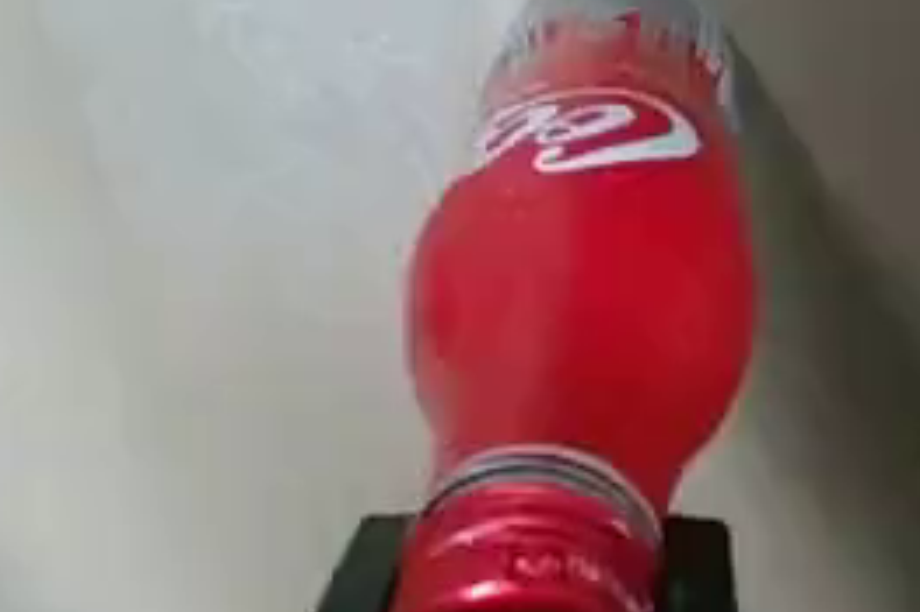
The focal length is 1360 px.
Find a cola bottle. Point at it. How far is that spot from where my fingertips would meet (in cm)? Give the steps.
Where the fingertips would meet: pixel (546, 592), depth: about 15.6 cm
Cola bottle: pixel (575, 309), depth: about 16.2 cm
Forward = object depth - fingertip depth = 16.2 - 15.6 = 0.6 cm
Right of the fingertips: about 0.3 cm
Down from the fingertips: about -3.2 cm
Straight-line distance = sqrt(forward^2 + right^2 + down^2) = sqrt(0.6^2 + 0.3^2 + (-3.2)^2) = 3.3 cm
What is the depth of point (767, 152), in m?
0.306
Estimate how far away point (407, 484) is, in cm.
34.7
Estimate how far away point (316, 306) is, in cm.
32.9
